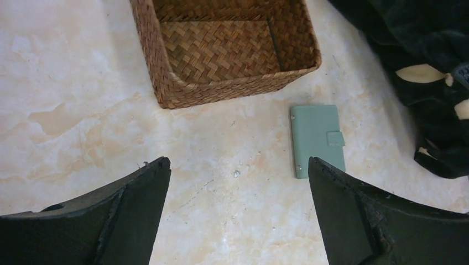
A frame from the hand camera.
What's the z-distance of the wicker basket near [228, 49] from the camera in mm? 324 mm
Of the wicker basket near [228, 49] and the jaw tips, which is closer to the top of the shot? The wicker basket near [228, 49]
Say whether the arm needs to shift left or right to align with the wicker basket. Left
